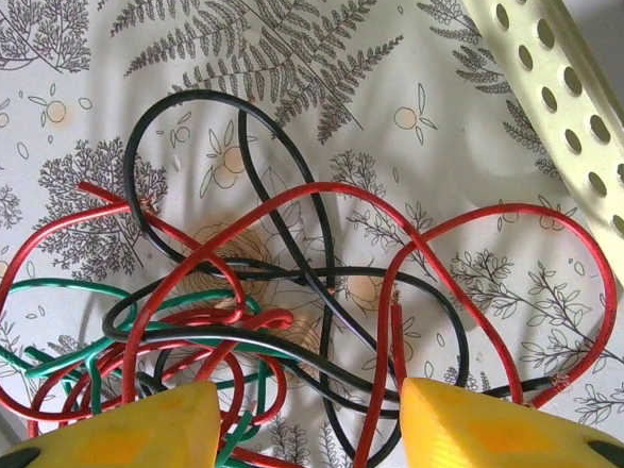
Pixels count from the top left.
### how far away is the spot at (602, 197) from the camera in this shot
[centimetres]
12.6 centimetres

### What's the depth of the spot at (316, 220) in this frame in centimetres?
16.0 centimetres

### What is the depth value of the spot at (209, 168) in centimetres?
16.5 centimetres

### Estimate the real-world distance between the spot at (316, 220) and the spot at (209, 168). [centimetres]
4.7 centimetres

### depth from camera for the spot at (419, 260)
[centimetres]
15.5 centimetres

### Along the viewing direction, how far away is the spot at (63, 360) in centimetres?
14.7 centimetres

